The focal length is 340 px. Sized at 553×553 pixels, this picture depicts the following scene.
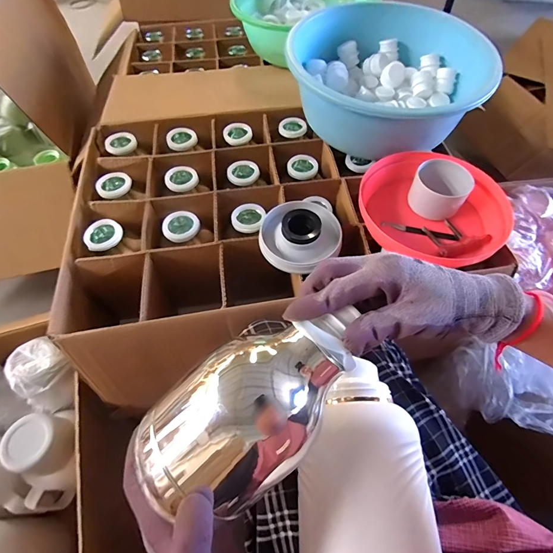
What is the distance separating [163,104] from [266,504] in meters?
0.764

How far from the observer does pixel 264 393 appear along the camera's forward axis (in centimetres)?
24.6

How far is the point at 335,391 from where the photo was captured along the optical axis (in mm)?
351

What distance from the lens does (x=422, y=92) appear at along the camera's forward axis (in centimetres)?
66.4

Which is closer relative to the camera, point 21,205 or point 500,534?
point 500,534

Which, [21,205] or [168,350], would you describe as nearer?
[168,350]

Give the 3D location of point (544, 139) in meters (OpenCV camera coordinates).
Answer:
(0.897, -0.457, 1.105)

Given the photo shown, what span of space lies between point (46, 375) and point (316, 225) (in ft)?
1.683

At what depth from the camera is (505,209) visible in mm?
517

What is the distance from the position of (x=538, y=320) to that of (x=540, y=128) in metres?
1.234

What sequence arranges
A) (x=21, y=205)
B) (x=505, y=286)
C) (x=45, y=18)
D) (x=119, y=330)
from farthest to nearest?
(x=45, y=18), (x=21, y=205), (x=119, y=330), (x=505, y=286)

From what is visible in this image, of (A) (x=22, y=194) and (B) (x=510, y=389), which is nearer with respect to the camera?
(B) (x=510, y=389)

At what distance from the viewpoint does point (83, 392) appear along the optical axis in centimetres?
56.2

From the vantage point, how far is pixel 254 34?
824mm

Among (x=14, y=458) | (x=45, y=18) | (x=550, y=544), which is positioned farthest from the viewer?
(x=45, y=18)

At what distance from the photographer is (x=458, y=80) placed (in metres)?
0.665

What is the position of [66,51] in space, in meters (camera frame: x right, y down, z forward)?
(-0.646, -0.693, 1.080)

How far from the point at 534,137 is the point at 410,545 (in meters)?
1.357

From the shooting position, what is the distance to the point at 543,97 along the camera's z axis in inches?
47.24

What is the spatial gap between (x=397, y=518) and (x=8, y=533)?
25.12 inches

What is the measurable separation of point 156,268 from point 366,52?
2.110 feet

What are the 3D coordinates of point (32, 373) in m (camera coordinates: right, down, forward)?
(-0.405, 0.161, 0.579)

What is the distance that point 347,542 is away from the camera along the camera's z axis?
270 mm
